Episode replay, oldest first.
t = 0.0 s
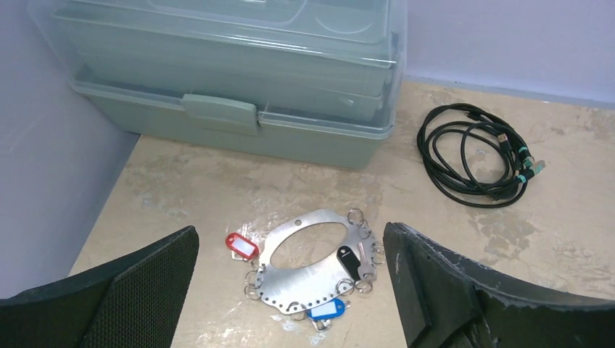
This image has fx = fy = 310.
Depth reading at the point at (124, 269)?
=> 9 centimeters.
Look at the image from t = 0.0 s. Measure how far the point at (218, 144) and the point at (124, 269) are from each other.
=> I get 41 centimeters.
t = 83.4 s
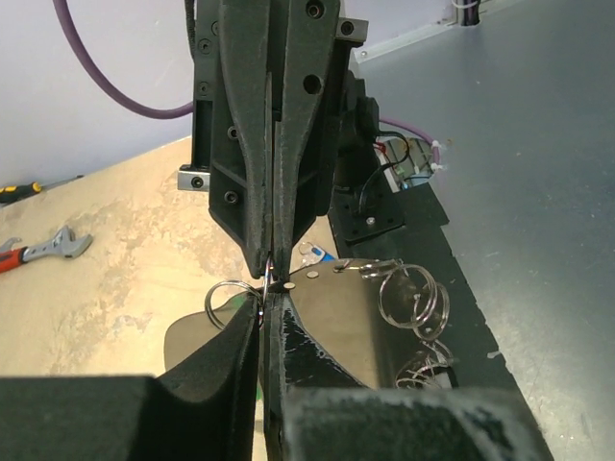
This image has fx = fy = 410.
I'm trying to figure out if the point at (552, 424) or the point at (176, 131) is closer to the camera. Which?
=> I'd say the point at (552, 424).
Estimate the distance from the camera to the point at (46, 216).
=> The depth is 69 centimeters.
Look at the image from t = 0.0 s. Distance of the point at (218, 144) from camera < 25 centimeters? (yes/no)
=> no
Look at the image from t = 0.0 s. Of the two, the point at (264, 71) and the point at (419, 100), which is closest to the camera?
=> the point at (264, 71)
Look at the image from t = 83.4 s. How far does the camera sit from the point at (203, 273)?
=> It's about 51 centimeters away.
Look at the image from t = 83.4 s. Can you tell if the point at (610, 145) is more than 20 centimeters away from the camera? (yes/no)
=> yes
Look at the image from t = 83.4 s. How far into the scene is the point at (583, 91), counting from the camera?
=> Estimated at 50 centimeters.
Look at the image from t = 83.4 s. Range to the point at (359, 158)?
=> Looks like 46 centimeters.
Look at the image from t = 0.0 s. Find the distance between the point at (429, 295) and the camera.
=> 10 centimeters.
